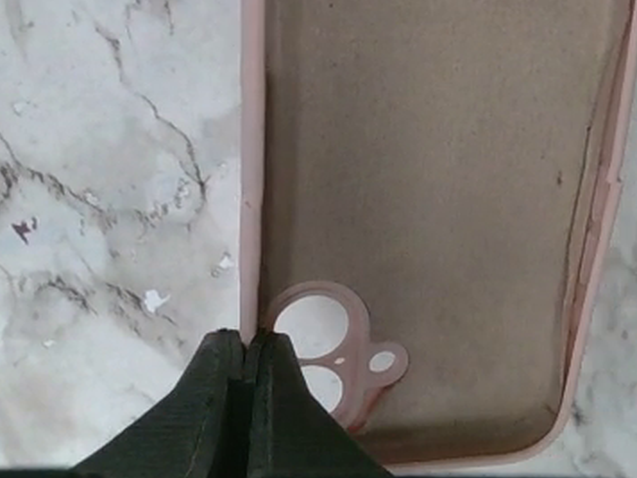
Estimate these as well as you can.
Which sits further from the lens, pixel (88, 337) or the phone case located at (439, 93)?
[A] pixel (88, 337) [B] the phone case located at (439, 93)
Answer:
A
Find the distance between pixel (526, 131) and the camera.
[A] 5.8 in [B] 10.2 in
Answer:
A
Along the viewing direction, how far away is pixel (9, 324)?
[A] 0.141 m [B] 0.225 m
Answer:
B
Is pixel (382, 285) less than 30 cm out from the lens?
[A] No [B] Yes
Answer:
B
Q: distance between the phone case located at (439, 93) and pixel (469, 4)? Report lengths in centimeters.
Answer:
1.8 cm.
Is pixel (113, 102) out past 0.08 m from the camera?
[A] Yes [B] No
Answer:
A
